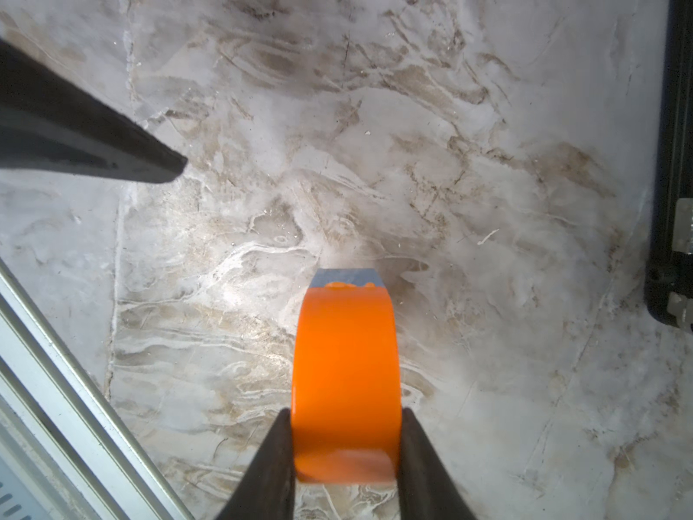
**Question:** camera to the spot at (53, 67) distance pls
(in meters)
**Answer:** 0.189

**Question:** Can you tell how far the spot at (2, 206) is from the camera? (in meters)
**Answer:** 0.202

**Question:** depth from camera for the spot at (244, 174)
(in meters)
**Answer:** 0.202

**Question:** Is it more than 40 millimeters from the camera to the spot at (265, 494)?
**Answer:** yes

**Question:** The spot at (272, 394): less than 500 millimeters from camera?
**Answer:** yes

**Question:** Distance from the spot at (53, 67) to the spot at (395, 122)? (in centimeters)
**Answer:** 22.6

